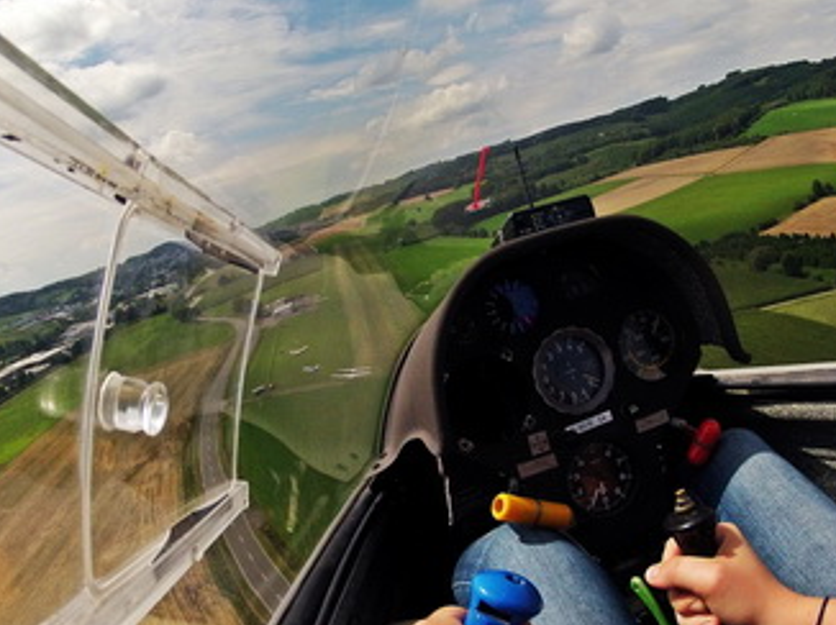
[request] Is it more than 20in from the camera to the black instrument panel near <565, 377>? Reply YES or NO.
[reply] YES
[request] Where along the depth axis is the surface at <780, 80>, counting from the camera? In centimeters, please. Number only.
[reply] 84.0
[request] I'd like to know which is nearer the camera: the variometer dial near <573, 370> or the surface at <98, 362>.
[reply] surface at <98, 362>
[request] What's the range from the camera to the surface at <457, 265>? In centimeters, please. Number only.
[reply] 82.8
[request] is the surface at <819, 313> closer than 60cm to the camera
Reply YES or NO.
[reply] NO
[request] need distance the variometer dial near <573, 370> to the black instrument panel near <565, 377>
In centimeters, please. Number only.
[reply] 1.1
